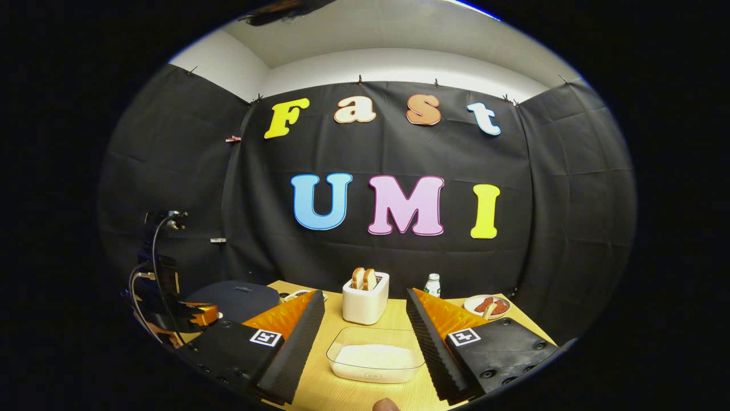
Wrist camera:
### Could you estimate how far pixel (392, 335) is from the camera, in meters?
About 0.415 meters.

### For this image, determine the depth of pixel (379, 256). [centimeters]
Close to 85.1 centimeters.

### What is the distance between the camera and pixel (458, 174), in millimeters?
I'd estimate 833 millimeters.

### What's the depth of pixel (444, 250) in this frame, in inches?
It's 31.8 inches away.

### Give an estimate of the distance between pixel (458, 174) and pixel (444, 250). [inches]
It comes to 17.4 inches.

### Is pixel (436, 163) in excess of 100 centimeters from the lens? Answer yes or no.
no

